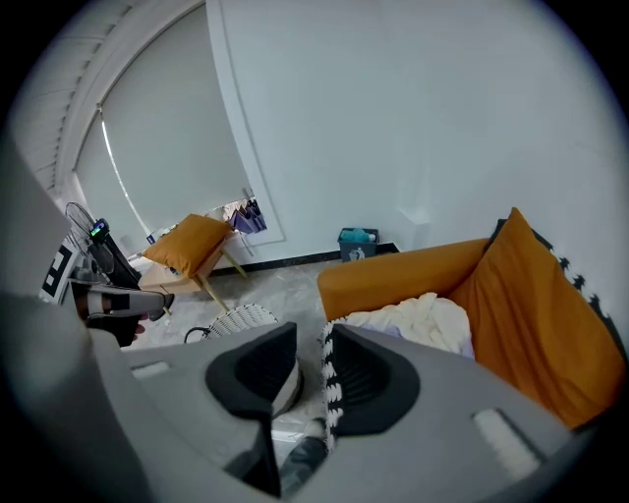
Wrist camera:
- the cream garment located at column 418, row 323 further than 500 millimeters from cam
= no
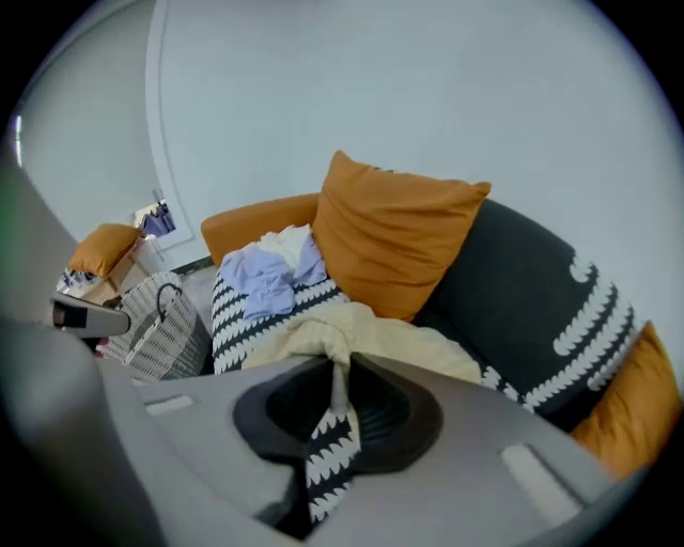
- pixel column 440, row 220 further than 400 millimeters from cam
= no
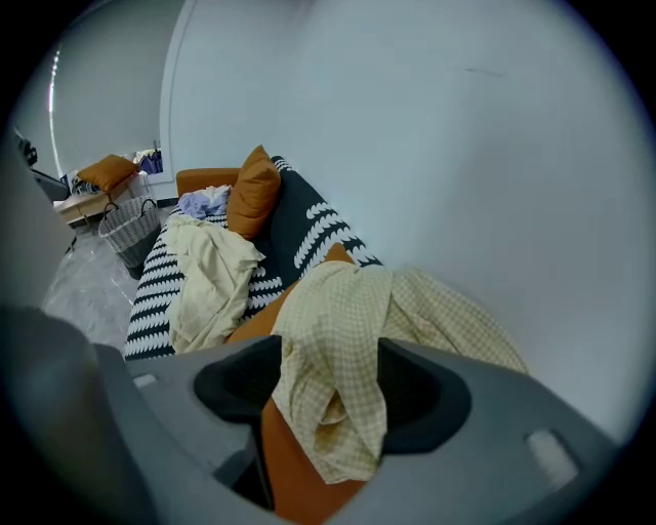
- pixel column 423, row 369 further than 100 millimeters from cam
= no
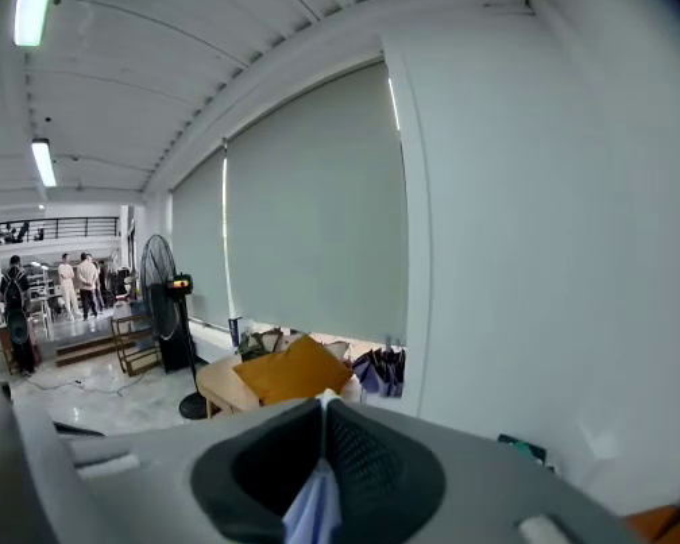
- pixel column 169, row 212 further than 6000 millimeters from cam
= no
